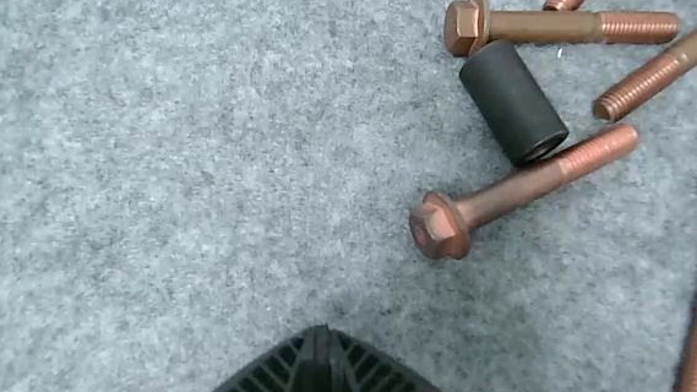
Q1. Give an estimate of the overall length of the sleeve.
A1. approx. 36 millimetres

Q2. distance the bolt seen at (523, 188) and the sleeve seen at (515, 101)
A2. approx. 25 millimetres

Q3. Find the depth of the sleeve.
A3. approx. 159 millimetres

